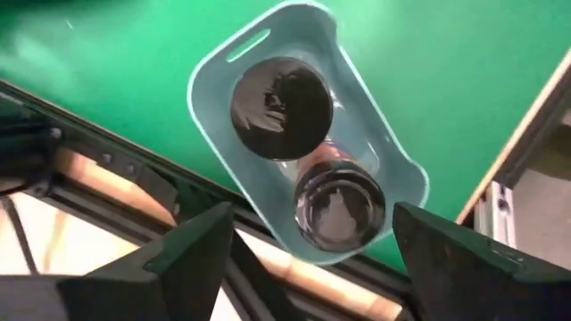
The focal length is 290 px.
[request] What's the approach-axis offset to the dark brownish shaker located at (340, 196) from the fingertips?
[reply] Approximately 29 millimeters.
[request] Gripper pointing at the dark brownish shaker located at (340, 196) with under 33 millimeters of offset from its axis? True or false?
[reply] True
